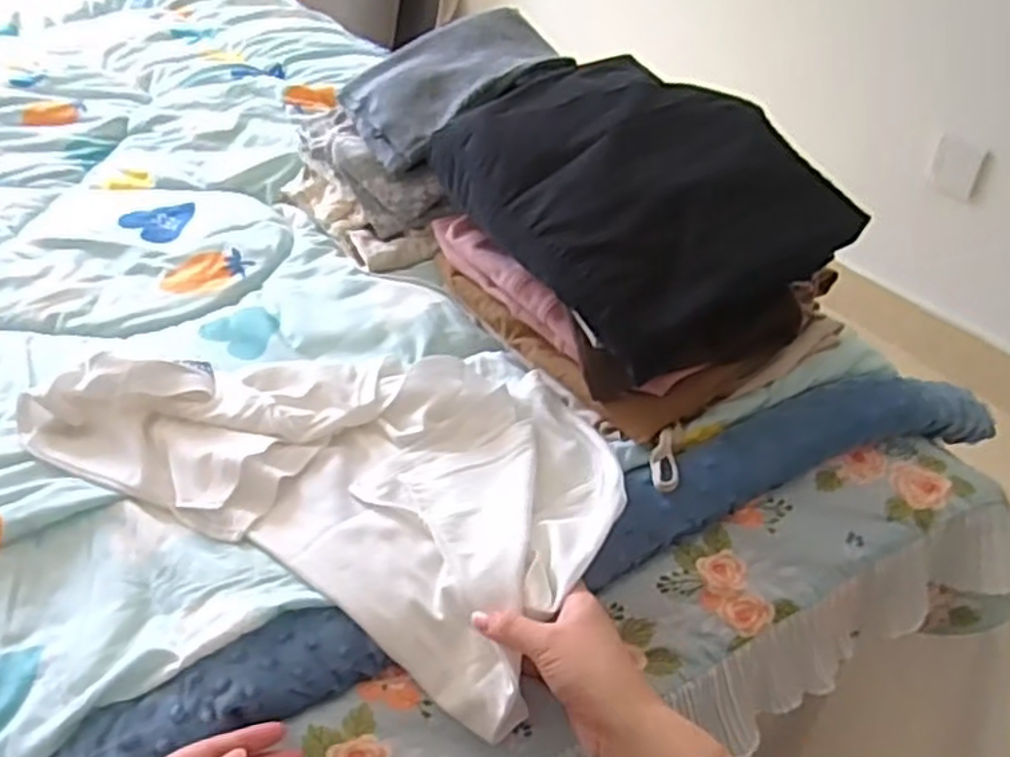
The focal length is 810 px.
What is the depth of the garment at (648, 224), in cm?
70.4
